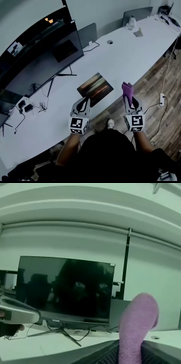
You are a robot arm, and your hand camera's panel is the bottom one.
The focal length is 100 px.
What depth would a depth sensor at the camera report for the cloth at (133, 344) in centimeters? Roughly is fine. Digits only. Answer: 8
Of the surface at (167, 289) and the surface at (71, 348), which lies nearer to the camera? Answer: surface at (71, 348)
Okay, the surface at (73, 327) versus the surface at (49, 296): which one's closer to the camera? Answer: surface at (49, 296)
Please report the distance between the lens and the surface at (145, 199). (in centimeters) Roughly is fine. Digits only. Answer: 79
